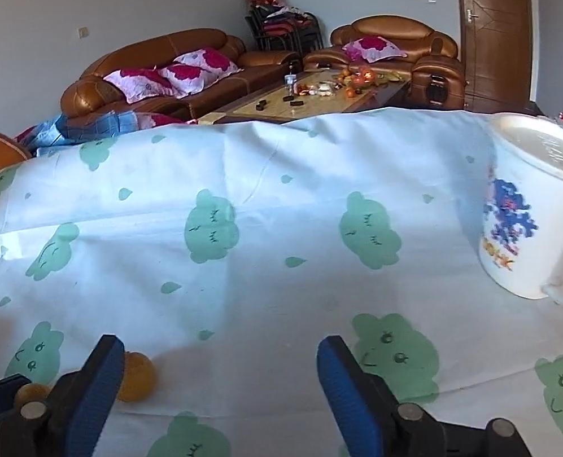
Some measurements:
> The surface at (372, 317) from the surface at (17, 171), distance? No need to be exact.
Roughly 15 in in a straight line.
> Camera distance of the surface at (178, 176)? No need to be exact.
11 in, roughly.
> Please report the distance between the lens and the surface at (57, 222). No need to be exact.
It's about 11 in away.
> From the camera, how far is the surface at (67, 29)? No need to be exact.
The surface at (67, 29) sits about 79 in away.
